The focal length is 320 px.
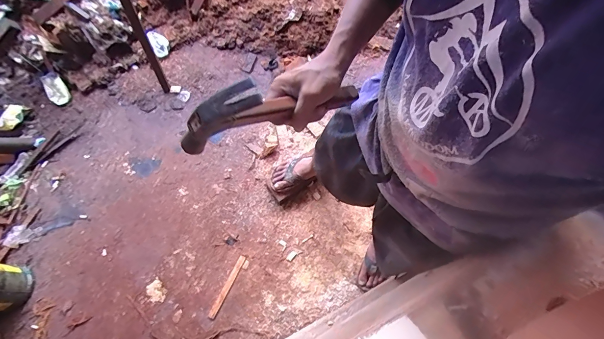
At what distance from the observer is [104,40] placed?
5.369ft

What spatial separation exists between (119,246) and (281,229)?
66.4 cm

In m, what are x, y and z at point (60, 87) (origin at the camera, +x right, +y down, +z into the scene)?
(-1.263, -0.429, 1.659)

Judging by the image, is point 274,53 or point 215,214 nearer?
point 215,214

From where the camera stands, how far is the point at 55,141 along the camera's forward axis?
156.3 cm

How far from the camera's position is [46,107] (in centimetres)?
166.6

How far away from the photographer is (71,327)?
47.26 inches

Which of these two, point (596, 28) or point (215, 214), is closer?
point (596, 28)

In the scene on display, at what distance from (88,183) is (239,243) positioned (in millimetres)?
754

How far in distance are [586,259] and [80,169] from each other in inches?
69.08

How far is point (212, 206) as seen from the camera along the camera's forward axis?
1355 mm

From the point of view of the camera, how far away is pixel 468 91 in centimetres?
25.4

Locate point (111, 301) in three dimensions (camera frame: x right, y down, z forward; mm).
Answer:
(-734, 508, 1220)

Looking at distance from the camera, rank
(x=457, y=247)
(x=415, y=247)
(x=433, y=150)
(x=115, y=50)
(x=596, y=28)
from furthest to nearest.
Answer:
(x=115, y=50), (x=415, y=247), (x=457, y=247), (x=433, y=150), (x=596, y=28)

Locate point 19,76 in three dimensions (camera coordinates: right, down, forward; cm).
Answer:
(-155.5, -51.2, 174.9)

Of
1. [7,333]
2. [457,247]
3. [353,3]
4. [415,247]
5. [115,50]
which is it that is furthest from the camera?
[115,50]

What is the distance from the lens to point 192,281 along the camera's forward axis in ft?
4.09

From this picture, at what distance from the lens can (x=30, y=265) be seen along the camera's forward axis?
1295 millimetres

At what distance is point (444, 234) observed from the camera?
49.1 cm

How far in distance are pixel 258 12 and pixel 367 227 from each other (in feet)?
3.84

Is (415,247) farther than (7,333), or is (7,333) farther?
(7,333)

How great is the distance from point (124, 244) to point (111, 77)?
35.03 inches

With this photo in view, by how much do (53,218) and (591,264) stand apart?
1743mm
